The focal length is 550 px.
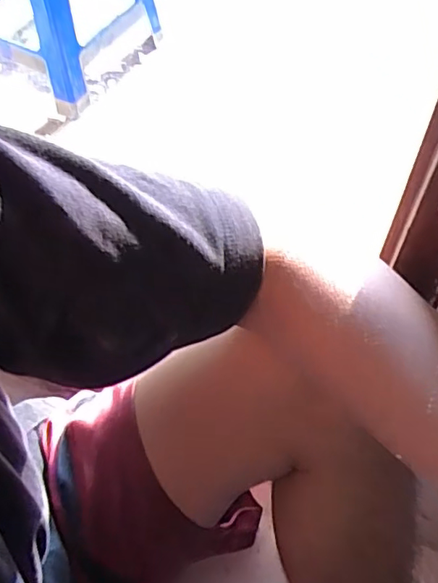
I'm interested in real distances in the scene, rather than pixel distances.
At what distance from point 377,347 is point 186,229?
0.329 ft

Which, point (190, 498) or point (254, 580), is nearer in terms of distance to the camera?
point (190, 498)

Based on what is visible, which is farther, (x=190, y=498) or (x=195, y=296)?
(x=190, y=498)

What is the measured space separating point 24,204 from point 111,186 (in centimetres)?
3.7

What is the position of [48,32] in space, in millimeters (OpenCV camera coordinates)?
(-325, -496, 1043)

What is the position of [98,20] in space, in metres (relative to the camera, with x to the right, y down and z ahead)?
(-0.312, -0.701, 1.398)

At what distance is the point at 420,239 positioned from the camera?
288 millimetres

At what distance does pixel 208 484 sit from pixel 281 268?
20.8cm

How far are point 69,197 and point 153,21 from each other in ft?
3.96

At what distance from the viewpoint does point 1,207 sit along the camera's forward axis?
0.22 metres

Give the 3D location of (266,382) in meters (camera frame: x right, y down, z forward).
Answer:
(0.028, 0.053, 0.326)

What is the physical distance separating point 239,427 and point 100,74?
3.609 feet

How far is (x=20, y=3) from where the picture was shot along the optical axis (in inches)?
47.42

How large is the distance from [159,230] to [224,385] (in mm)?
146

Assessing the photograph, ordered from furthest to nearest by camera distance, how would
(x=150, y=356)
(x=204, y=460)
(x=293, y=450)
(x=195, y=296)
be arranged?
1. (x=204, y=460)
2. (x=293, y=450)
3. (x=150, y=356)
4. (x=195, y=296)

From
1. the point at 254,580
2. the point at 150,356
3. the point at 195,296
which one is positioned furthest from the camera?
the point at 254,580

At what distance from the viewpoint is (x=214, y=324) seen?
27.4 cm

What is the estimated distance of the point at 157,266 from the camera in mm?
240

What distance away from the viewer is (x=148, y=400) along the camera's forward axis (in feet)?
1.31

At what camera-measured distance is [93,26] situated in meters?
1.43

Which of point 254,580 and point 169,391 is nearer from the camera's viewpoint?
point 169,391

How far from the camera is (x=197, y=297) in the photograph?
25.6 centimetres

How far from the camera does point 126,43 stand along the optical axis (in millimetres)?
1223
